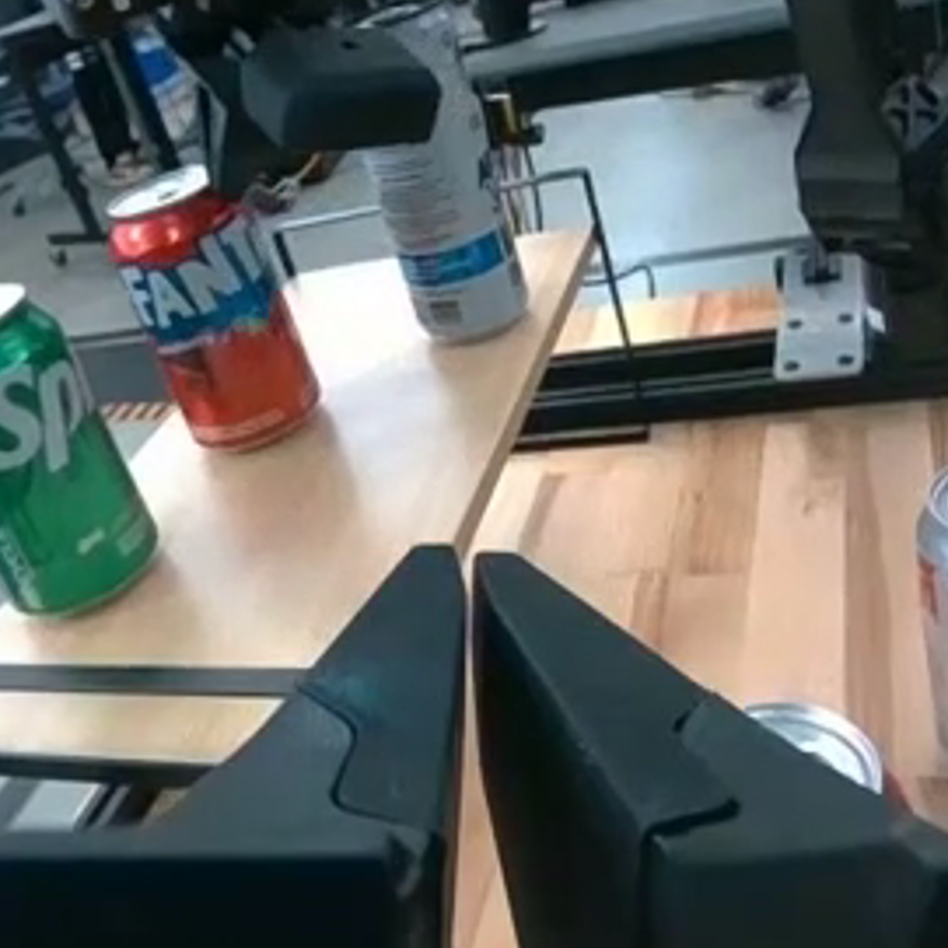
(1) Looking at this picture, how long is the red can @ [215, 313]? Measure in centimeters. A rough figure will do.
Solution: Approximately 13 cm
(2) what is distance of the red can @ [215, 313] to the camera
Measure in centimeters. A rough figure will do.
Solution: Approximately 50 cm
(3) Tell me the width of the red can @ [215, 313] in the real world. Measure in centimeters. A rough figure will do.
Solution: Approximately 6 cm
